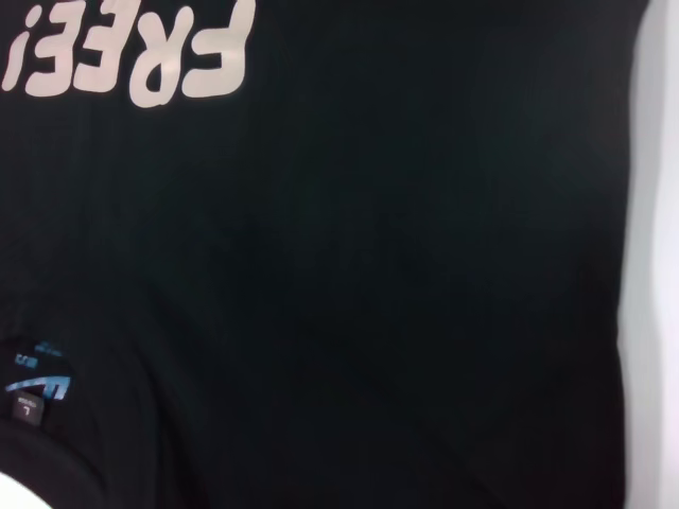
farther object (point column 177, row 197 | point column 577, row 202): point column 177, row 197
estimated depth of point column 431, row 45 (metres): 0.24
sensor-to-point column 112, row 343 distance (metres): 0.28
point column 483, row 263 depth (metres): 0.21
